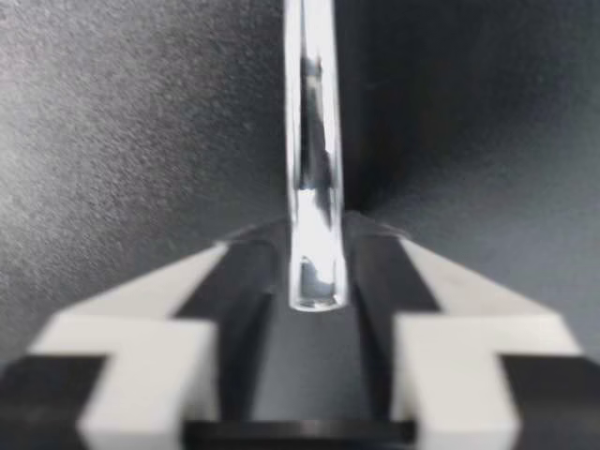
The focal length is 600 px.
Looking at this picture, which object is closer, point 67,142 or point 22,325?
point 67,142

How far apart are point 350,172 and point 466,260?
39 mm

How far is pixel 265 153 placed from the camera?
15.1 centimetres

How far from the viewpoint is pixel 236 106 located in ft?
0.479

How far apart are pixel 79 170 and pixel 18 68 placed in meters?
0.030

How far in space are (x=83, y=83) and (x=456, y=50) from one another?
3.56 inches

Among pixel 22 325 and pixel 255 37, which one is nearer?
pixel 255 37

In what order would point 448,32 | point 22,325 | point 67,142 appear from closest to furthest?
point 448,32 < point 67,142 < point 22,325

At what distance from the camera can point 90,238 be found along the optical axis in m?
0.175

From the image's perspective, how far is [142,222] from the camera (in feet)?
0.554

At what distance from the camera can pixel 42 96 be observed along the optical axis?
154 millimetres

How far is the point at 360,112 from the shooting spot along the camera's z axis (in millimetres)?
142

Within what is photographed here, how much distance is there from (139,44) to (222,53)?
0.021 metres

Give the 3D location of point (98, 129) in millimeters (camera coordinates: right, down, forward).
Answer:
(-52, -27, 156)

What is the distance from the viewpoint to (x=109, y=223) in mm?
171

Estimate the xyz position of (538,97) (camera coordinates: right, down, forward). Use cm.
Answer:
(5.4, -3.1, 13.3)

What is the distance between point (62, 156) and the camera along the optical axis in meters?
0.162

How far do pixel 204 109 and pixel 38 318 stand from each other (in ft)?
0.323

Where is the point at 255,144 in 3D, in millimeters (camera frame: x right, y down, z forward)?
(-11, -22, 150)

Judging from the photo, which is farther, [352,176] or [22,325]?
[22,325]

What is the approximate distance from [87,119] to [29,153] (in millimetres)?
22

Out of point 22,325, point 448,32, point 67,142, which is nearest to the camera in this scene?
point 448,32

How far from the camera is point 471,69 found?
13.3 centimetres
